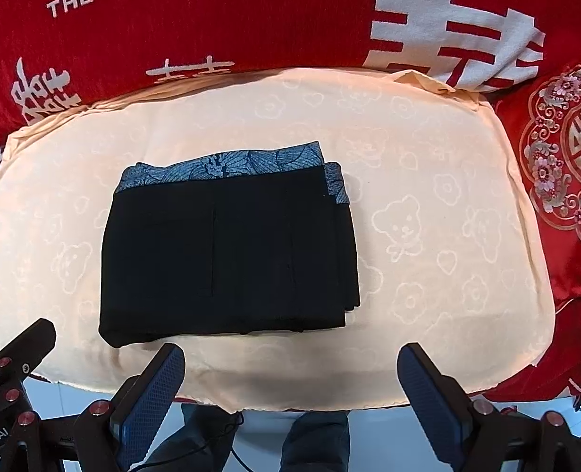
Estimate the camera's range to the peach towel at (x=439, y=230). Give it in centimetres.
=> 35.6
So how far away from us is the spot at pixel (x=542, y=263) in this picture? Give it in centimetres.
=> 32.5
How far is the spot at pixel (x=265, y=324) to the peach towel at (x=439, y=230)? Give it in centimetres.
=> 25.5
